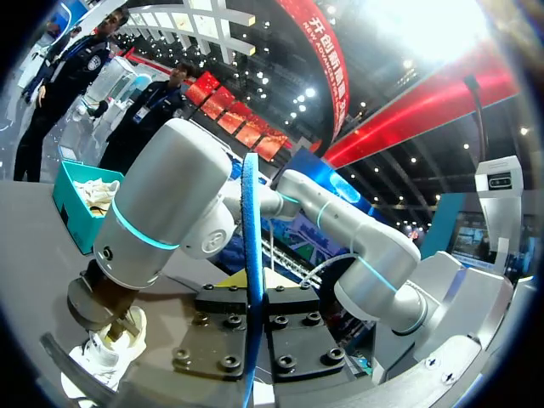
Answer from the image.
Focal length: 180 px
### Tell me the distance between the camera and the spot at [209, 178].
0.16 meters.

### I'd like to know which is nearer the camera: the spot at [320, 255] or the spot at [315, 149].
The spot at [320, 255].

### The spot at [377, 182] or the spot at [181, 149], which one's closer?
The spot at [181, 149].

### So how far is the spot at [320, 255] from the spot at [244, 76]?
5.79 meters.

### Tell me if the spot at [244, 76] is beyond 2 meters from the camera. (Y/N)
Y.

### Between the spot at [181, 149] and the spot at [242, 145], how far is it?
5.80 meters.

